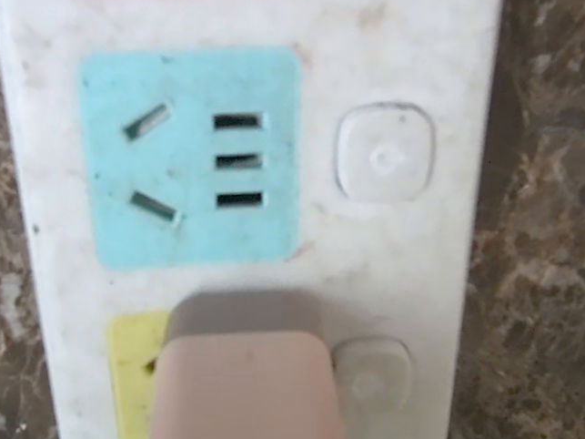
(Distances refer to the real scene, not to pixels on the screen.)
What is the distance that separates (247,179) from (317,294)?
0.02 meters

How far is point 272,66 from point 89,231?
0.04 metres

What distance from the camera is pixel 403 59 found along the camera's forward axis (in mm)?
96

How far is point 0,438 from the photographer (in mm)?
147

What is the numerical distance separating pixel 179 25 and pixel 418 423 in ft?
0.28

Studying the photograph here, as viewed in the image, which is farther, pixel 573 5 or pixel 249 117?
pixel 573 5

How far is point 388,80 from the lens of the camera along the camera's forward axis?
0.317 feet

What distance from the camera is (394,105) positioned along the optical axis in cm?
9.8

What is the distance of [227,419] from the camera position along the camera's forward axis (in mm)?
81

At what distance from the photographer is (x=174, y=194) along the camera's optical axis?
0.10 meters

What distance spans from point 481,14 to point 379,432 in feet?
0.25

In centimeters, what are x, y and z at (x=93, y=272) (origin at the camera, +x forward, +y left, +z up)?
(10.1, 3.4, -0.8)

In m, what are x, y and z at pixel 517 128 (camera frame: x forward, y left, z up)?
(0.137, -0.048, 0.019)

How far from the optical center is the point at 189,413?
0.08m

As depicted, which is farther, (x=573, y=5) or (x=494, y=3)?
(x=573, y=5)

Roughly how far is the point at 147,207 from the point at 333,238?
32 mm

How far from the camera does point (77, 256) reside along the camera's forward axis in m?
0.10

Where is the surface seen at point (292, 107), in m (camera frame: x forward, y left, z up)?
(0.096, 0.000, 0.017)

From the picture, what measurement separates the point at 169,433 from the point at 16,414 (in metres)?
0.09

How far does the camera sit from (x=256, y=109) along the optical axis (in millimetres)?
95
